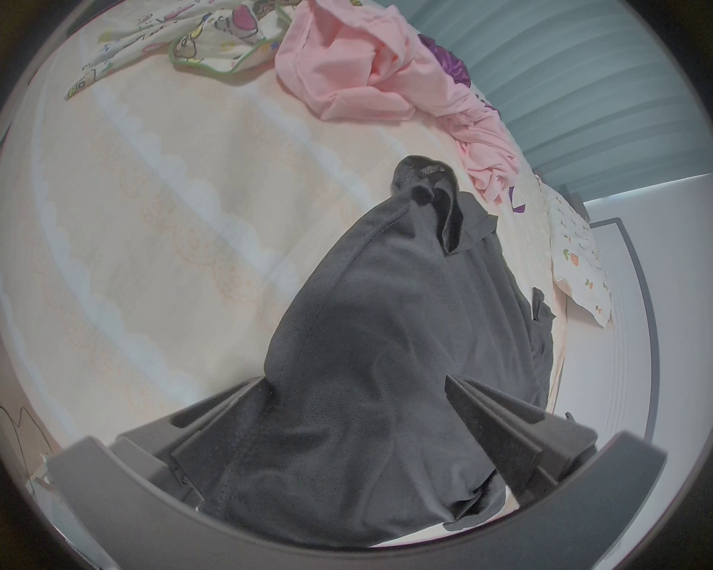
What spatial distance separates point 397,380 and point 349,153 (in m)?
0.16

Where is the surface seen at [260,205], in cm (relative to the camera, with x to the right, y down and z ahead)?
(-5.1, -4.3, 9.4)

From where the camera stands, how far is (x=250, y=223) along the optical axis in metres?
0.09

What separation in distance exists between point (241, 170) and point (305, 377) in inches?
4.67

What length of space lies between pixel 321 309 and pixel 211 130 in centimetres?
12.9

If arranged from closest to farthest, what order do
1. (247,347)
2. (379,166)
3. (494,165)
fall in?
1. (247,347)
2. (379,166)
3. (494,165)

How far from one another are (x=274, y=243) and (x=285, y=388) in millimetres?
75

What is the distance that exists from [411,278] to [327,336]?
0.237 ft

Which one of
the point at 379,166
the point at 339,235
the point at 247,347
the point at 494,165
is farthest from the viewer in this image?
the point at 494,165

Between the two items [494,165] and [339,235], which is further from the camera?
[494,165]

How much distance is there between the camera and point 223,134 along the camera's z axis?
0.273 feet

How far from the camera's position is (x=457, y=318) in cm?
15.3

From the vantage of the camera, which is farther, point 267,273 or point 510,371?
point 510,371

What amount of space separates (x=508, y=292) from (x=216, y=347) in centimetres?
28.6

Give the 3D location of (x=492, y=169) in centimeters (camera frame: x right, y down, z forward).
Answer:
(18.3, -15.5, 20.0)

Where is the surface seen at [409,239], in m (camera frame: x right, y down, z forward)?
(0.038, -0.033, 0.134)

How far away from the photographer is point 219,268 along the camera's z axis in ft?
0.27

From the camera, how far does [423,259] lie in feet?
0.45

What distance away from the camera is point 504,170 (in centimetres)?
19.7

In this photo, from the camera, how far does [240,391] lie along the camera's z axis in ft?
0.22

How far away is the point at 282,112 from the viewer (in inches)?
3.96

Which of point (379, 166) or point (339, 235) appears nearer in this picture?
point (339, 235)

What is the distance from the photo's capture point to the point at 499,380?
196 mm
